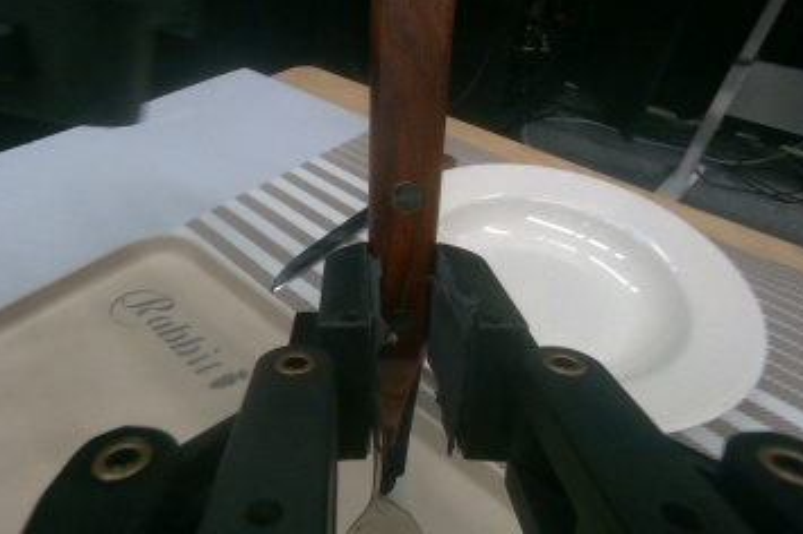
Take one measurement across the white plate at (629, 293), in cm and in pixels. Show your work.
Physical size: about 20.6 cm
Opposite edges: (451, 172), (754, 381)
Apparent size = sqrt((754 - 451)^2 + (381 - 172)^2) = 368 px
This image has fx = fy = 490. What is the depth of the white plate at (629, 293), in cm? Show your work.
Distance from the camera = focal length * physical size / apparent size = 490 * 20.6 / 368 = 27.4 cm
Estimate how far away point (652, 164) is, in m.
1.651
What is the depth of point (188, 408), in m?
0.244
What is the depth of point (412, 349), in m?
0.093
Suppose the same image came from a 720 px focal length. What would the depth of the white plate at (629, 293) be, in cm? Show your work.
Distance from the camera = focal length * physical size / apparent size = 720 * 20.6 / 368 = 40.3 cm
